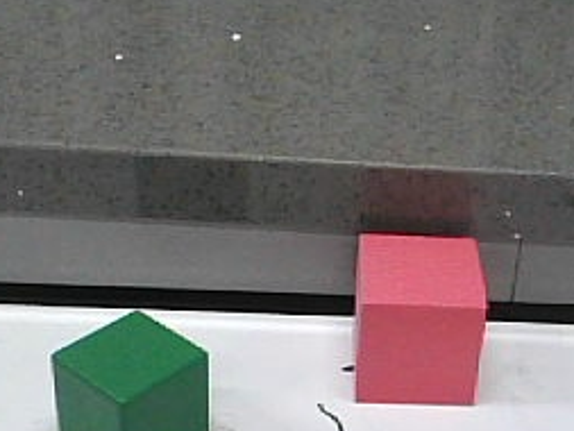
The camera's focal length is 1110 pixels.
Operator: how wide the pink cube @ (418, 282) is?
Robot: 0.059 m.
